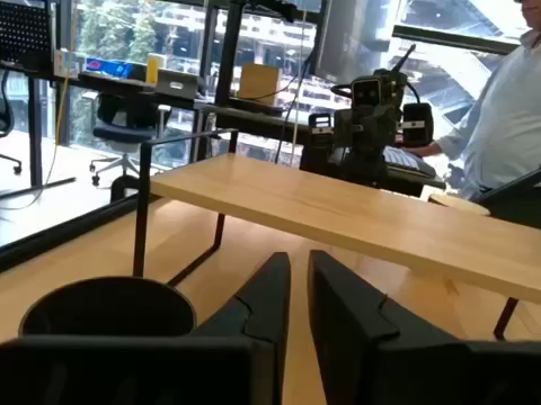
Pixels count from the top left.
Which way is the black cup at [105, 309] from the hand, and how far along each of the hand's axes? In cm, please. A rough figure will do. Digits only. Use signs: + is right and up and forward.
(-10, -7, 8)
